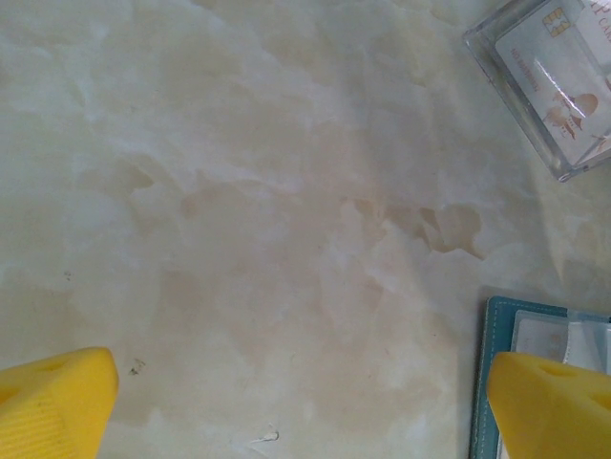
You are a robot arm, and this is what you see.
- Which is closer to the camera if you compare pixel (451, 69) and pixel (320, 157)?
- Pixel (320, 157)
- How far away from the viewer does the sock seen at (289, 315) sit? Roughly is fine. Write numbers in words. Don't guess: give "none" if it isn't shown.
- none
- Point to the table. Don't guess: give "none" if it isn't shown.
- (287, 191)
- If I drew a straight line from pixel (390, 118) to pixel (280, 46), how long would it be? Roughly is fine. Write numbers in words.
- Six centimetres
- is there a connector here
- No
